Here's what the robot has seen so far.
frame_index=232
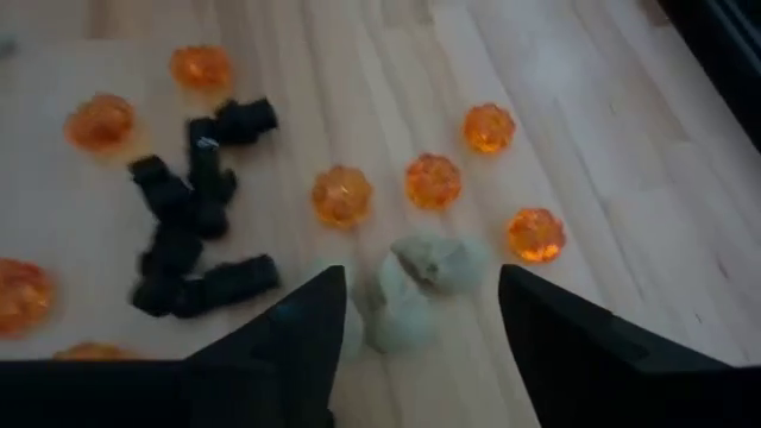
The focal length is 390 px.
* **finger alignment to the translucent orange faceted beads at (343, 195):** 2.6 cm left, 1.2 cm up.
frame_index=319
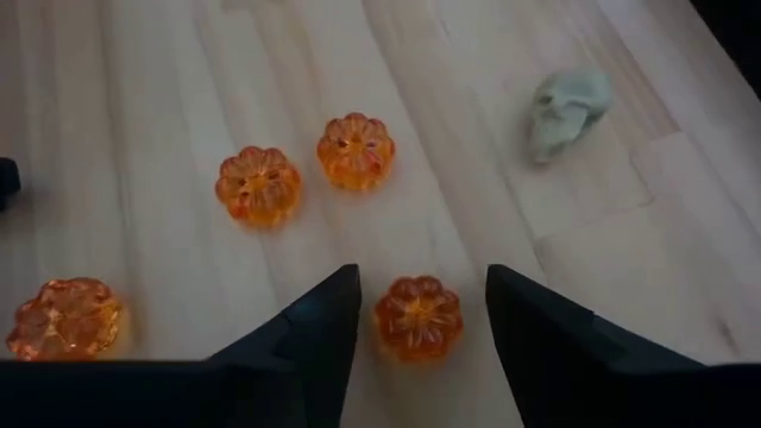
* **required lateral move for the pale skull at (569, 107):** Right.
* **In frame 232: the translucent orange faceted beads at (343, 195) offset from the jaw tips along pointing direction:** 4.3 cm.
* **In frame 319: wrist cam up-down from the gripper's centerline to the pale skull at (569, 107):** 4.5 cm up.
